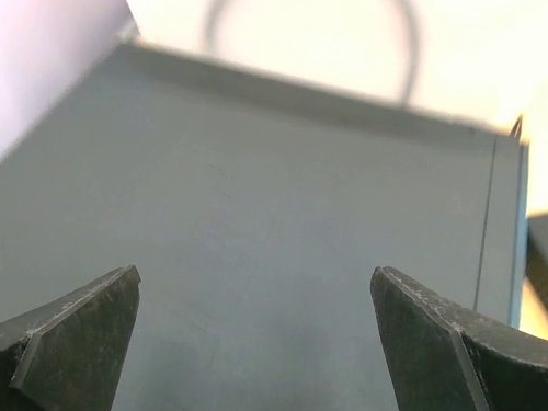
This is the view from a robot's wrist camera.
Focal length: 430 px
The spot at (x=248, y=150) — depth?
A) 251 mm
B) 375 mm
A) 251 mm
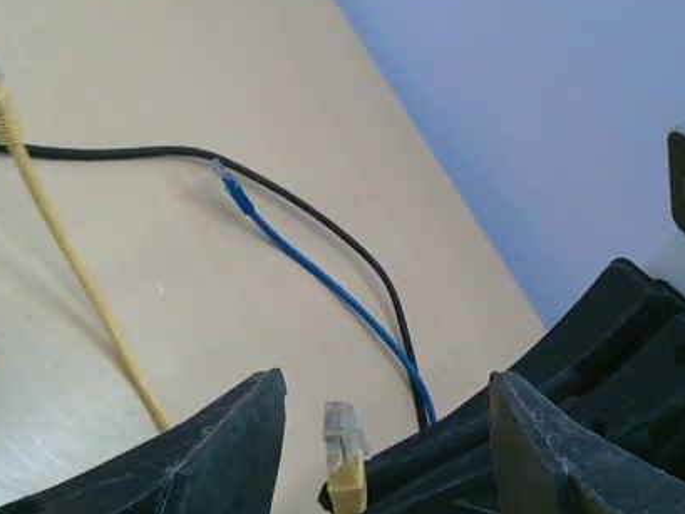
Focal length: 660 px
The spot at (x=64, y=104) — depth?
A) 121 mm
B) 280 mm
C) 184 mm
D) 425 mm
D) 425 mm
